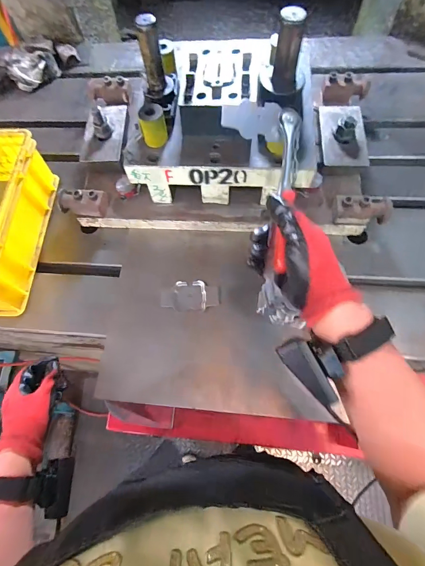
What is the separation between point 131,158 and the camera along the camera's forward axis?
1.847 ft

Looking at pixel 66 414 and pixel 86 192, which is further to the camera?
pixel 66 414

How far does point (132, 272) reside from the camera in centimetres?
60.8

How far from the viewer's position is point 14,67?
0.855m

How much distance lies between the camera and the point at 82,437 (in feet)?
4.892

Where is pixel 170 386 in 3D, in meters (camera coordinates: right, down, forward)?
(-0.072, 0.176, 0.538)

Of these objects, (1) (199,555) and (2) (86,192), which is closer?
(1) (199,555)

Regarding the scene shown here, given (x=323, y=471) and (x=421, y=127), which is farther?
(x=421, y=127)

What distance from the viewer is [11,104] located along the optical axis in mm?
884

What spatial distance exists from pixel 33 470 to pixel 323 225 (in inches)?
24.27

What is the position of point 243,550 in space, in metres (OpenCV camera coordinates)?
(0.020, 0.175, 0.209)

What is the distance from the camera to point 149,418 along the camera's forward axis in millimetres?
526

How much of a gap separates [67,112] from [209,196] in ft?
1.848

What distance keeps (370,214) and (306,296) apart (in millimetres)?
342

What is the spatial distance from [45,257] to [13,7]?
0.864 m

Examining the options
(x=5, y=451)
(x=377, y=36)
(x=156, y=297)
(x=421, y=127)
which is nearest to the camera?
(x=5, y=451)

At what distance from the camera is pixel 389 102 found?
2.758 feet

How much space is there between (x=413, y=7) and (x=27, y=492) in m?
1.379

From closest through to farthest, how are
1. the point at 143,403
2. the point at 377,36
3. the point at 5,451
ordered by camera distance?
1. the point at 5,451
2. the point at 143,403
3. the point at 377,36

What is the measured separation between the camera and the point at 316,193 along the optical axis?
64.5cm

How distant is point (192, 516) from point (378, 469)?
20.6 centimetres

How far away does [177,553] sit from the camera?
0.218 m

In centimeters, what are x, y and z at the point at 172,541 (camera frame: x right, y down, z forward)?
(-2.9, 18.6, 22.6)
